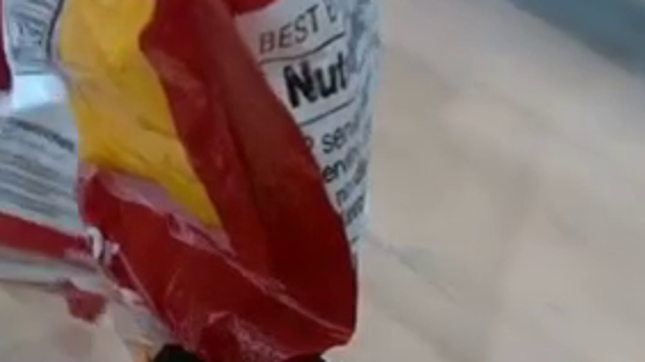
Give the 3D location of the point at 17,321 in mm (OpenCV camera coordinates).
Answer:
(-135, 62, 309)

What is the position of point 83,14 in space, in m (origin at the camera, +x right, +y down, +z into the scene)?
(-0.030, -0.021, 0.091)

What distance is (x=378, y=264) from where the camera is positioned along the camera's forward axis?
310 mm

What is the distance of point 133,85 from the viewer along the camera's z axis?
0.09 metres

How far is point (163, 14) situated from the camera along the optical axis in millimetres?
86

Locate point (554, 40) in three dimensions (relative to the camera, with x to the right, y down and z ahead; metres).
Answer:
(0.089, -0.055, 0.322)

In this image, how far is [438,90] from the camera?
0.32 meters

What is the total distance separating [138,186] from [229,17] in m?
0.02

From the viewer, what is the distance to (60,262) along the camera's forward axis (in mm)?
217

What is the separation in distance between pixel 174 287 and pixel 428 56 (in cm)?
24.9

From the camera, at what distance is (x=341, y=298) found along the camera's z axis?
96 mm

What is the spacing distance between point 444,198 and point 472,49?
6.2cm

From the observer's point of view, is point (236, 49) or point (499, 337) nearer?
point (236, 49)

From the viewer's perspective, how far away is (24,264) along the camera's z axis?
215 millimetres

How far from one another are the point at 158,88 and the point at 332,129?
2.3cm

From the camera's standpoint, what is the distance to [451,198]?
0.31 meters

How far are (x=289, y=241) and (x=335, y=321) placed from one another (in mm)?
13

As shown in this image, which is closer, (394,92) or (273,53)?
(273,53)

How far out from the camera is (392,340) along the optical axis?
30.4 cm

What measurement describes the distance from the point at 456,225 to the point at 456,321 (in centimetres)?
3.8

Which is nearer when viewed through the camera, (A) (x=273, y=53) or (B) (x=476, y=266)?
(A) (x=273, y=53)
